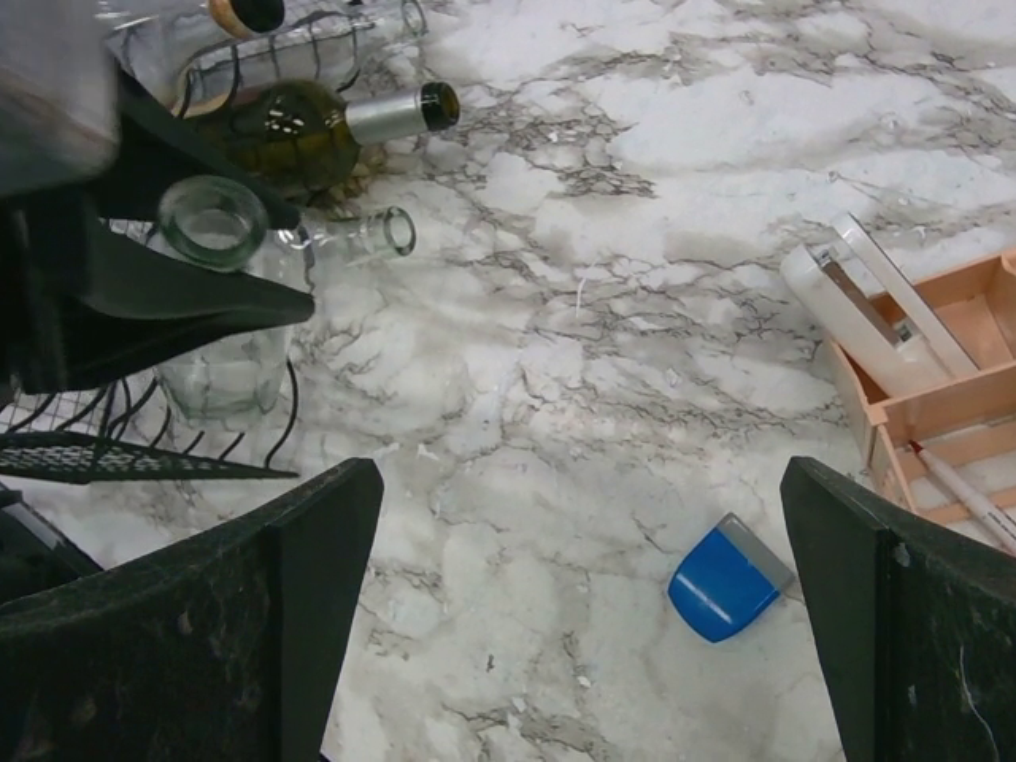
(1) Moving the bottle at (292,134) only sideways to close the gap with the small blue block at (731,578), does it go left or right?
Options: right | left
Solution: right
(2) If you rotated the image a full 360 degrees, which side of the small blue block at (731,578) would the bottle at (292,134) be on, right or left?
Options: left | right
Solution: left
